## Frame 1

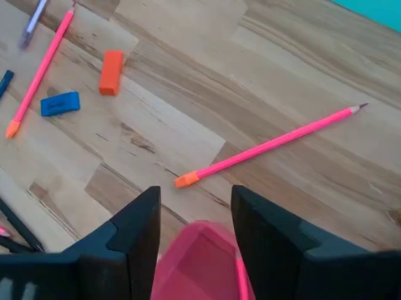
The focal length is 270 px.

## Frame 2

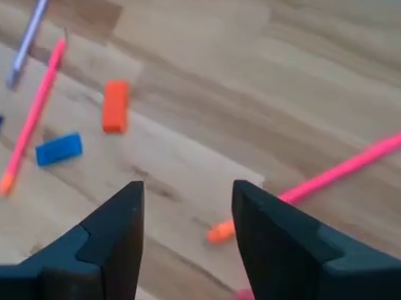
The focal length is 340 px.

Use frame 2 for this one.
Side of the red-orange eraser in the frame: left.
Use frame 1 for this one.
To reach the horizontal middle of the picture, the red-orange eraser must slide right.
